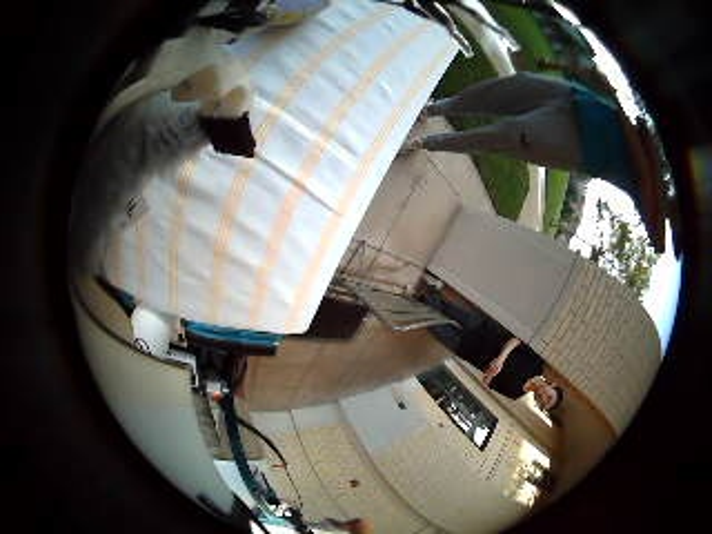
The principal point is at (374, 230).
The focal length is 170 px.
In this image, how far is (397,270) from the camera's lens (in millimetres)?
1447

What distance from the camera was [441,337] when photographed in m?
1.201

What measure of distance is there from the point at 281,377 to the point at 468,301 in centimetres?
199.2

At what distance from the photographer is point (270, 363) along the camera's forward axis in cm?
118.7

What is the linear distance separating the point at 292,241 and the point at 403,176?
107.7 centimetres

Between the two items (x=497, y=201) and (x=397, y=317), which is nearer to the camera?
(x=397, y=317)

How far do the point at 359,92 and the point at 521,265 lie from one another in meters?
1.520

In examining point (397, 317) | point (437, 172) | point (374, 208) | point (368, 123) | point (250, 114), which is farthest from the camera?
point (437, 172)

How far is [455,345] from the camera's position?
3.617 ft

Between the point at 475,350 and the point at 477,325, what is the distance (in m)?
0.187

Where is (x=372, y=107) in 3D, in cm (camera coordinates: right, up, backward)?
(0.3, 18.2, -18.1)

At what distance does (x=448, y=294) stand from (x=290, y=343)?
146.8 cm

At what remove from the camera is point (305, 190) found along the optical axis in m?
0.187

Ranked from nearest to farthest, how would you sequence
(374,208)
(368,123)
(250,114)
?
(250,114), (368,123), (374,208)

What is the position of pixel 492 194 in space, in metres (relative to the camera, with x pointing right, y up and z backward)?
(1.557, 0.659, -1.790)

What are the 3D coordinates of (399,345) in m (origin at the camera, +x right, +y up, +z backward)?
(0.411, -1.428, -2.184)

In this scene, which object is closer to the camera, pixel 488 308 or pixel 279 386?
pixel 488 308

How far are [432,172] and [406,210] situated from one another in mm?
388

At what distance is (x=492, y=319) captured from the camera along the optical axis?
1.082 metres

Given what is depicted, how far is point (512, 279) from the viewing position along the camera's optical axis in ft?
3.461

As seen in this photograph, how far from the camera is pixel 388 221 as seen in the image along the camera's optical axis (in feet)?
3.935

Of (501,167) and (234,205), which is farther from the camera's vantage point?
(501,167)

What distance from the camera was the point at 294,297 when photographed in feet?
0.771
